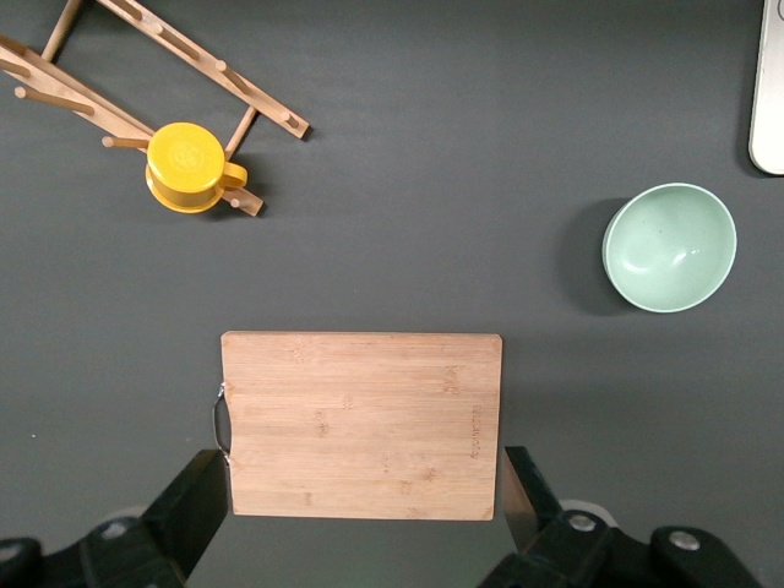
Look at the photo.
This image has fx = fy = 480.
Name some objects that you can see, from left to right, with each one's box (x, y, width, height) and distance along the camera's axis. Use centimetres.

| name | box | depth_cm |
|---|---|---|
| wooden mug rack | [0, 0, 310, 216] | 45.2 |
| yellow mug | [146, 123, 101, 90] | 43.7 |
| wooden cutting board | [222, 332, 280, 189] | 57.6 |
| light green bowl | [603, 184, 133, 128] | 53.3 |

